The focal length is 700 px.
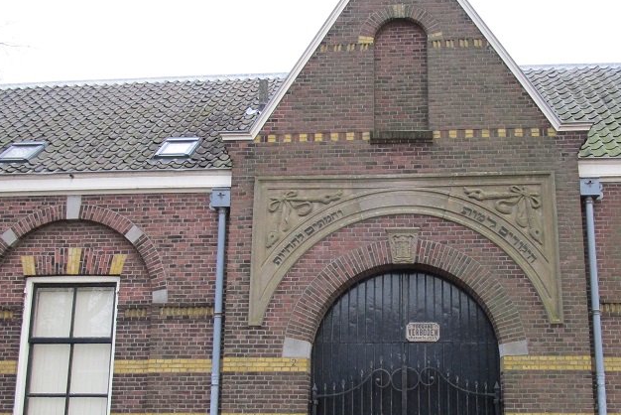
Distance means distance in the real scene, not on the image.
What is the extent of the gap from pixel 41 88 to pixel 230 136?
288 inches

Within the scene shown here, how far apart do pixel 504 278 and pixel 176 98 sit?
8.09 m

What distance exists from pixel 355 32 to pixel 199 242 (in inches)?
166

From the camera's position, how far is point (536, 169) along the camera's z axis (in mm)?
10398

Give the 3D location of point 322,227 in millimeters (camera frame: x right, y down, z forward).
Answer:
(195, 312, 10670)

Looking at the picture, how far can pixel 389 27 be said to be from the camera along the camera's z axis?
11.5 m

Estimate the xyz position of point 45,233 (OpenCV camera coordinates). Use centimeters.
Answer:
(-436, 44, 1196)

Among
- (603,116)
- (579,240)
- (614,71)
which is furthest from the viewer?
(614,71)

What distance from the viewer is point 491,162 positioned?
10.5 m

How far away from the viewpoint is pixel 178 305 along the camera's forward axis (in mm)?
11077

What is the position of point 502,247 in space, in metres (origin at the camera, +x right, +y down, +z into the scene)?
(2.87, 0.60, 10.20)

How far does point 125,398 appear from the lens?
11.0 m

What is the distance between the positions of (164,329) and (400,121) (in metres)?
4.95

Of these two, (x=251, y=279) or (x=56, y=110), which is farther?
(x=56, y=110)

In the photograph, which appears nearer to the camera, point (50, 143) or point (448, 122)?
point (448, 122)

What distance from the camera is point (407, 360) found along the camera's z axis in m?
10.3

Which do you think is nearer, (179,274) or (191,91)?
(179,274)

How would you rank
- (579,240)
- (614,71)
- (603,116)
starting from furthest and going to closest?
1. (614,71)
2. (603,116)
3. (579,240)

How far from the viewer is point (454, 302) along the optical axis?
10460 millimetres

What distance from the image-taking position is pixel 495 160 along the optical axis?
10.5 meters

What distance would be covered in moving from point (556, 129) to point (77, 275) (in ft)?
26.2

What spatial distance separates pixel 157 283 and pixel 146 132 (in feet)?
10.8

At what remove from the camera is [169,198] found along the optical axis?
11615 millimetres
